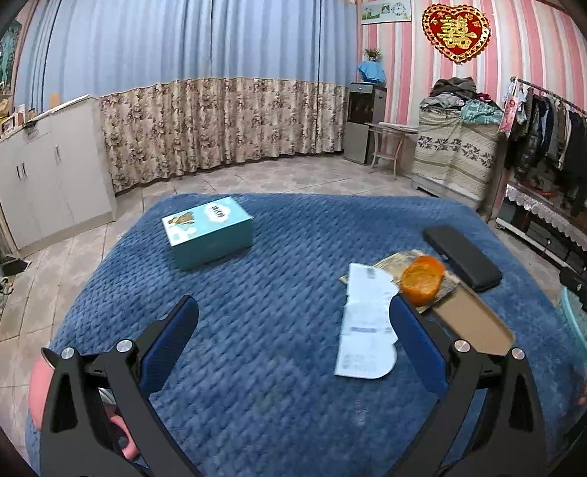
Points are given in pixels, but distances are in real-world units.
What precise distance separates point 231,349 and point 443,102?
7.294 ft

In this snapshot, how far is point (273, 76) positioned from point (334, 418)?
104.92 inches

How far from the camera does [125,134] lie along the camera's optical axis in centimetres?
151.8

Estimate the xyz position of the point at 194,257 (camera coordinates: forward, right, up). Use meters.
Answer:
(0.269, -0.121, -0.023)

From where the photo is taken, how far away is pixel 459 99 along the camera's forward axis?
136.7cm

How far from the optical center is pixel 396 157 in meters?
2.346

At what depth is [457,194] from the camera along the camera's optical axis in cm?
168.7

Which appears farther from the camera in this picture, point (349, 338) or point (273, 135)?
point (273, 135)

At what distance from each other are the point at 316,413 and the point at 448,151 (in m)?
2.178

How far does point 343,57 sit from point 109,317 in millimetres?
3253

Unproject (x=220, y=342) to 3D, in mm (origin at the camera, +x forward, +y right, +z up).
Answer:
(194, -67, -97)

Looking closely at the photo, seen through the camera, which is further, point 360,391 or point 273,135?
point 273,135

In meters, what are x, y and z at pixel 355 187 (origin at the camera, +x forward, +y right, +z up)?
(1.980, 0.546, 0.450)

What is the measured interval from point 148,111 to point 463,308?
7.622 ft

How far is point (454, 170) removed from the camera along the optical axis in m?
1.630

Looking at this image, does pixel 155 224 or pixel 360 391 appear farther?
pixel 155 224

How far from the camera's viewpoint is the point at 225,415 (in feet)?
0.443

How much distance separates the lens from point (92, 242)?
43.01 inches

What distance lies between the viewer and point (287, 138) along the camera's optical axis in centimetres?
254.5

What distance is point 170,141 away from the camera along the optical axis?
181.5 centimetres

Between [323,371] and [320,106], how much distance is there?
2.889 m

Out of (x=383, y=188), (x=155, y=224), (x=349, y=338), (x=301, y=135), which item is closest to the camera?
(x=349, y=338)

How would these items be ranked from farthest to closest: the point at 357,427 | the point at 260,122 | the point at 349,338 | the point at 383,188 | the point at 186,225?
the point at 260,122, the point at 383,188, the point at 186,225, the point at 349,338, the point at 357,427
